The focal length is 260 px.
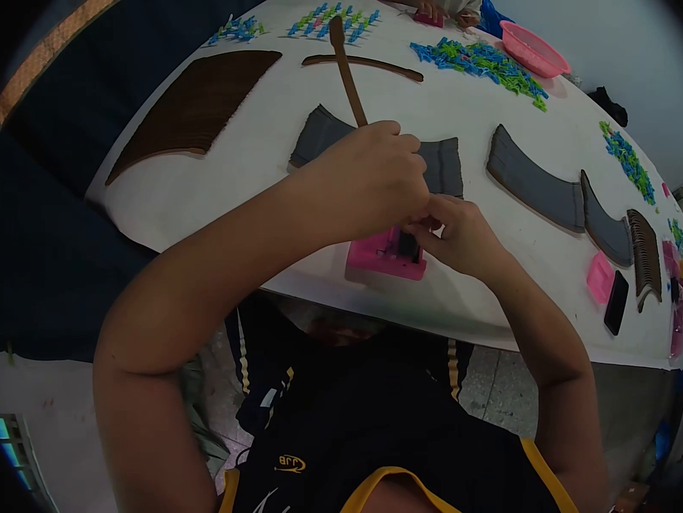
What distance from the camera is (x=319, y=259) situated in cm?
38.6

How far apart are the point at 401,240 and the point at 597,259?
1.680 ft

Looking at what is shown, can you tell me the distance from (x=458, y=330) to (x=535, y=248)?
0.23m

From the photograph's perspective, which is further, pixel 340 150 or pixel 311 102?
pixel 311 102

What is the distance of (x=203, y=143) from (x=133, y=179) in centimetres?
18.3

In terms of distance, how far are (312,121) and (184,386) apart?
1154 mm

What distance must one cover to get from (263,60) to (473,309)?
723 mm

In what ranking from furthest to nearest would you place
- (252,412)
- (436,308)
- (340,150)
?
(252,412) > (436,308) > (340,150)

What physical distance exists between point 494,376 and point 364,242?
43.33 inches

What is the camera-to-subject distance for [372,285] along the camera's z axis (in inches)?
14.95

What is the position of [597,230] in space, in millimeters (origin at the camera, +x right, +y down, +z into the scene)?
(636, -68, 412)

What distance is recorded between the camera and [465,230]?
10.50 inches

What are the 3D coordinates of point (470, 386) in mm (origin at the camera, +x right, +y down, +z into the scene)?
(584, 598, 988)

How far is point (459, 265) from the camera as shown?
29.0 cm

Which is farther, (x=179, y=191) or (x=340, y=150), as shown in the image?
(x=179, y=191)

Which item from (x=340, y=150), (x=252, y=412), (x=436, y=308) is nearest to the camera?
(x=340, y=150)

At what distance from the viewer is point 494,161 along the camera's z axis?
0.44 metres

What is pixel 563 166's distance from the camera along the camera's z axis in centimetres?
46.0

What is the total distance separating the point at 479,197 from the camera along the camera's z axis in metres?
0.43

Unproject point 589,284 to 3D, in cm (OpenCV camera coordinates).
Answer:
(54.6, 6.2, 37.9)

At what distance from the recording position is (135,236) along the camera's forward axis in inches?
15.98

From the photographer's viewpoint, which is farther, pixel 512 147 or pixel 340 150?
pixel 512 147

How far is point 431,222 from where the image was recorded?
33.3 cm
